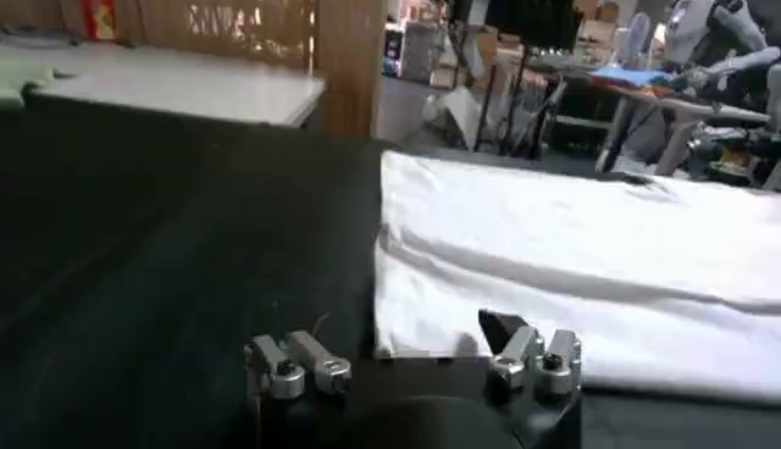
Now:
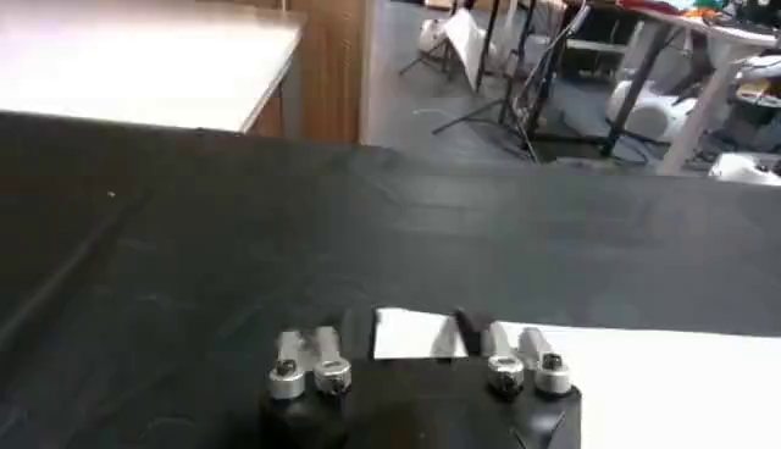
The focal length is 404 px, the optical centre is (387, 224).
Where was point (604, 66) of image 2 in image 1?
[592, 140]
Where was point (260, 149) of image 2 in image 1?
[301, 136]
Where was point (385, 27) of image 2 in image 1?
[392, 100]
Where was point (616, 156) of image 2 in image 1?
hidden
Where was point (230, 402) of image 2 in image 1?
[293, 223]
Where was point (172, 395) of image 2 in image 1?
[263, 219]
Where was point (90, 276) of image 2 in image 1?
[208, 177]
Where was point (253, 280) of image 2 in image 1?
[302, 186]
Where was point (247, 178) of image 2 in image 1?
[294, 148]
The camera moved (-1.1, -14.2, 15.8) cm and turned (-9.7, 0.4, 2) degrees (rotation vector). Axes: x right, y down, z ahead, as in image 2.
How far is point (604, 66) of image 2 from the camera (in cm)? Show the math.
Same point in image 1: (592, 140)
Lens distortion: small
Without the rotation = (592, 140) rotated by (9.7, -0.4, -2) degrees = (595, 58)
Disparity in x = 595 - 604 = -9 px, too small to triangulate
Estimated depth: about 367.7 cm
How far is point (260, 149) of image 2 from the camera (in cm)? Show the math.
Same point in image 1: (301, 136)
Lens distortion: small
Without the rotation = (301, 136) rotated by (9.7, -0.4, -2) degrees = (289, 64)
Disparity in y = 64 - 149 = -85 px
Pixels from centre = 64 - 224 = -160 px
Depth = (focal length * move down - pixels from centre * move ahead) / disparity = (404 * (-14.2) - (-160) * 15.8) / (-85) = (-5736.8 - (-2528)) / (-85) = -3208.8 / (-85) = 37.8 cm
